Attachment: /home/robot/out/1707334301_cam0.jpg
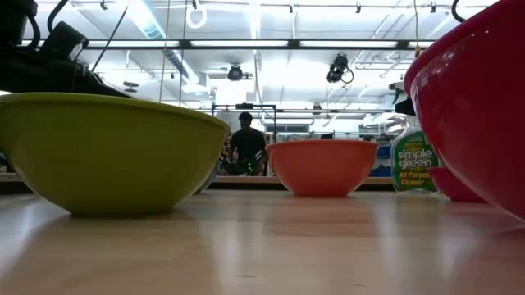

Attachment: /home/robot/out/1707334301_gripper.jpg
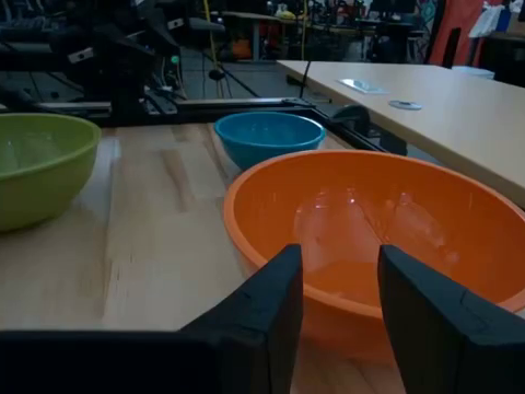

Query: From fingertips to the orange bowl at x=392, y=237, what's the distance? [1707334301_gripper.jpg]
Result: The orange bowl at x=392, y=237 is 0.232 m away.
